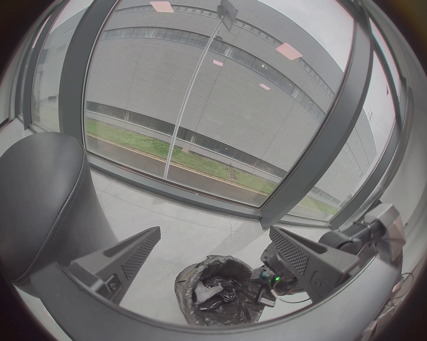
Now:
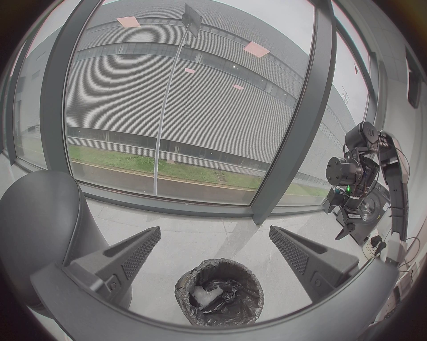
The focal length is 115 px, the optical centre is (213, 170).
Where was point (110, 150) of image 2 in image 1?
[127, 131]
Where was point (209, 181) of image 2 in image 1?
[220, 177]
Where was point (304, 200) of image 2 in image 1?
[310, 213]
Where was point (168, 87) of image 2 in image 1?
[195, 76]
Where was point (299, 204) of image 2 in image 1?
[304, 216]
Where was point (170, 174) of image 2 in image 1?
[183, 162]
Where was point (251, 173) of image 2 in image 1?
[263, 176]
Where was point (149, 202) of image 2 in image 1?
[157, 188]
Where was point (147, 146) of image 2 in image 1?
[165, 131]
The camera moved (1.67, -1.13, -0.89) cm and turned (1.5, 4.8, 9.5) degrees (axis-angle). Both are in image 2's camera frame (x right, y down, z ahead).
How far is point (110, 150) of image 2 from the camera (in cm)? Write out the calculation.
Same point in image 1: (127, 131)
Lens distortion: too large to triangulate
Depth by eye ~ 49.6 cm
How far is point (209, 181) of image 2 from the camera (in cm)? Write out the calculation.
Same point in image 1: (220, 177)
Lens distortion: small
With the camera's turn undone = (220, 177) rotated by (-1.5, -4.8, -9.5) degrees = (212, 180)
Parallax in x = 212 - 209 = 3 px, too small to triangulate
Depth by eye ~ 70.9 cm
